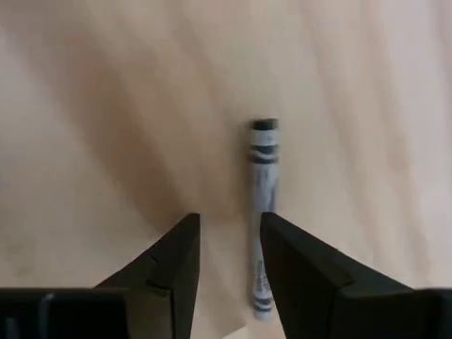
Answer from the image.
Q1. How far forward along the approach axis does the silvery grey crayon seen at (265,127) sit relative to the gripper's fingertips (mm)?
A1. 15

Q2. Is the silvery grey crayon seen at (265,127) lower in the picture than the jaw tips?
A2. no

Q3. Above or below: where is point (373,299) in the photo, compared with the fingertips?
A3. below

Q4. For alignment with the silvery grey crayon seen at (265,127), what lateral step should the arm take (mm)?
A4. 11 to the right

